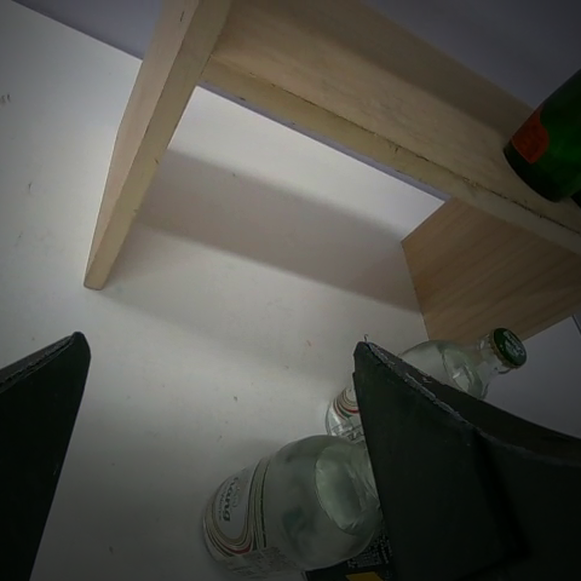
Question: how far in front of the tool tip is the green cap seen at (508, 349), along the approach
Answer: 8.2 cm

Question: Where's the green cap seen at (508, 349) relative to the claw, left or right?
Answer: right

